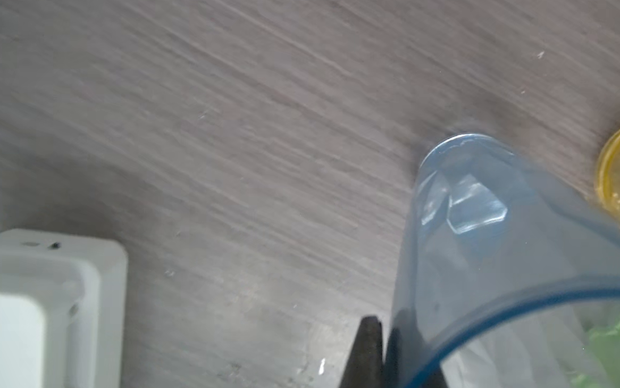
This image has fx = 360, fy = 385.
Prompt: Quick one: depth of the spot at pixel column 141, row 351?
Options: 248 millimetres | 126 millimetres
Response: 248 millimetres

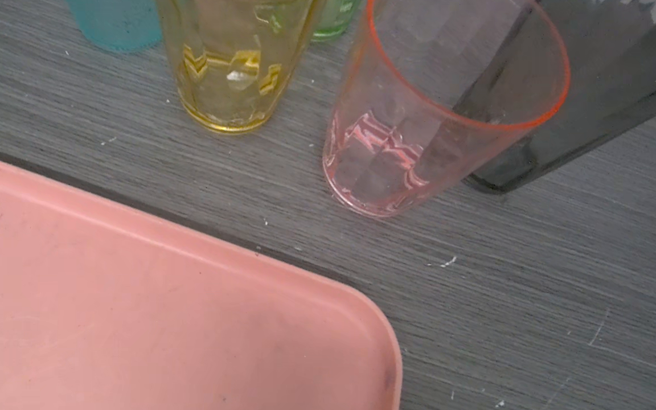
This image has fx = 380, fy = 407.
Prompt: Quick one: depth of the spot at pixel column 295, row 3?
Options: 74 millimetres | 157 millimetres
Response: 157 millimetres

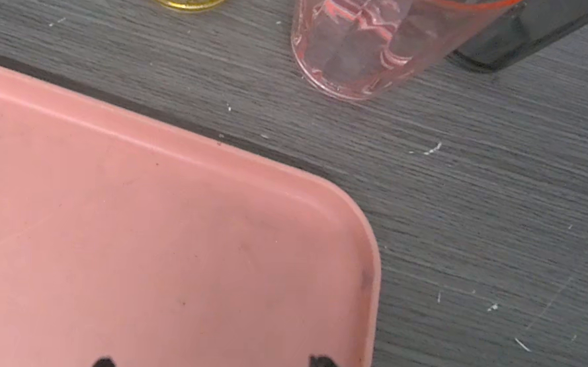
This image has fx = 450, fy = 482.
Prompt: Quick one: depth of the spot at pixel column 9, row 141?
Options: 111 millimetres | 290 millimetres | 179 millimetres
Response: 179 millimetres

